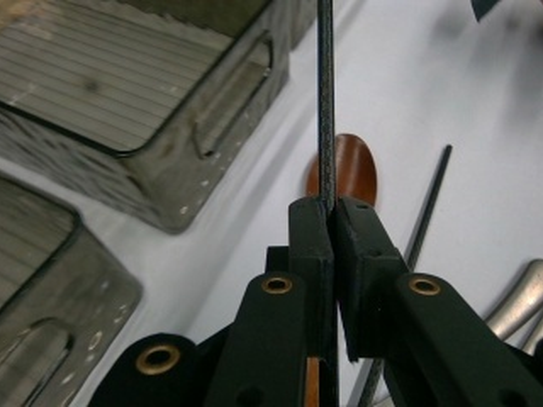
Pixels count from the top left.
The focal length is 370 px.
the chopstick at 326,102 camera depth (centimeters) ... 11.0
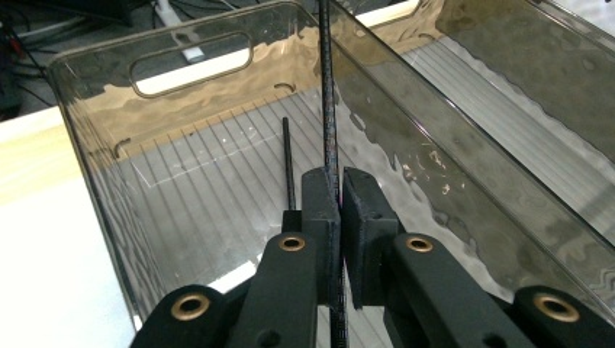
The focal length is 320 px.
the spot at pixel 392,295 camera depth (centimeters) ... 7.5
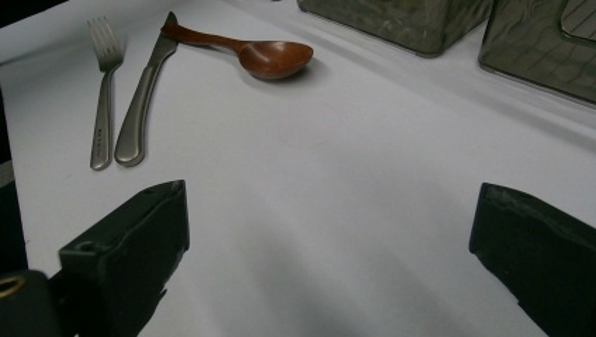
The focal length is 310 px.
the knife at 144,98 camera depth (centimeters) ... 23.4
